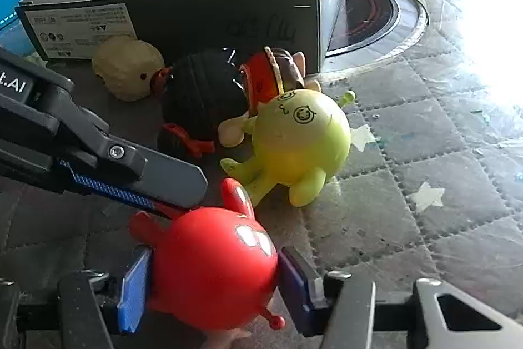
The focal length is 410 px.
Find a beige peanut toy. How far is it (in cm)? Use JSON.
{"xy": [126, 67], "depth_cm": 27.9}
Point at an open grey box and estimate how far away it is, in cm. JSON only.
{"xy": [192, 20], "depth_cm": 29.2}
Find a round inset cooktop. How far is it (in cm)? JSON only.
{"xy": [376, 15], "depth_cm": 36.0}
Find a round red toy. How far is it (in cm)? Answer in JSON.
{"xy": [212, 273], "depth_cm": 11.9}
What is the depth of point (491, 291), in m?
0.148
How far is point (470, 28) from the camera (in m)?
0.316
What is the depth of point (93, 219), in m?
0.225
